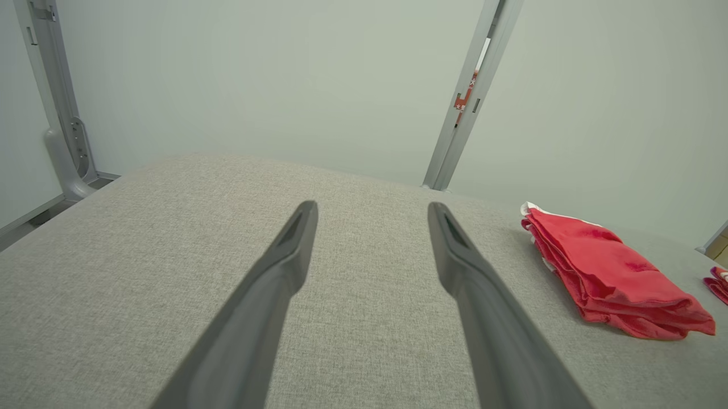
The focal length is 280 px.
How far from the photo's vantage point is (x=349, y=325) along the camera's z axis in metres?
0.22

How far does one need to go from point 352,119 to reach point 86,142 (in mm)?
775

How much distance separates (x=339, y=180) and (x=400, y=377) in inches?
11.55

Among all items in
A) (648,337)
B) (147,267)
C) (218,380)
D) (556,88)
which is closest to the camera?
(218,380)

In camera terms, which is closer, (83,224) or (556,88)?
(83,224)

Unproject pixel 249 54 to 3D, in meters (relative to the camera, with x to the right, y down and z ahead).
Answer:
(-0.270, -0.334, 0.652)

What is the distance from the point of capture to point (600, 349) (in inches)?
9.54

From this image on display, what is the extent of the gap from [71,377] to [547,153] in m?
0.93

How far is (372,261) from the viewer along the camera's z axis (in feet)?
0.93

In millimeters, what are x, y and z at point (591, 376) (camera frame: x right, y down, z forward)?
(190, 152, 218)

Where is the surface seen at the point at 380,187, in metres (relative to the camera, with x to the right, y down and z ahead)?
(0.028, -0.011, 0.442)

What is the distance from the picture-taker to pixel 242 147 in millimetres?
767

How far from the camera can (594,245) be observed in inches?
12.29

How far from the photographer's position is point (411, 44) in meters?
0.63

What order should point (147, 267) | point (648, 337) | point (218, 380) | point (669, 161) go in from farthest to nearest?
point (669, 161), point (648, 337), point (147, 267), point (218, 380)

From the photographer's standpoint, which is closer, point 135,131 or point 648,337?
point 648,337

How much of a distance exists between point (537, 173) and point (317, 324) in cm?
79.2

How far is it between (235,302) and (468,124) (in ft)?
2.46

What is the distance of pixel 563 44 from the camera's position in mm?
621

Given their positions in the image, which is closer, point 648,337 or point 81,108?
point 648,337

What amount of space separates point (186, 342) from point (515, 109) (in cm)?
78.6

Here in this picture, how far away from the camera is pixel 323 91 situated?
68.9 centimetres

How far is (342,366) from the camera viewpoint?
193 millimetres
